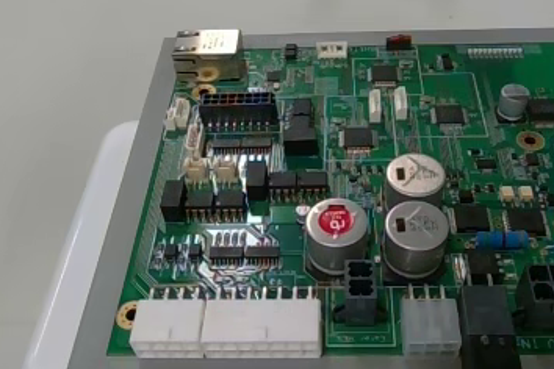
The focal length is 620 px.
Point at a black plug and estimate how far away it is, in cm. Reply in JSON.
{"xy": [489, 343], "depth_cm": 15.0}
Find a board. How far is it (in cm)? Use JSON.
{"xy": [338, 97], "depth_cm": 23.2}
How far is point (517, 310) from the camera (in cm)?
16.9
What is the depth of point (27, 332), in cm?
36.0
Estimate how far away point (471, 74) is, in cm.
23.6
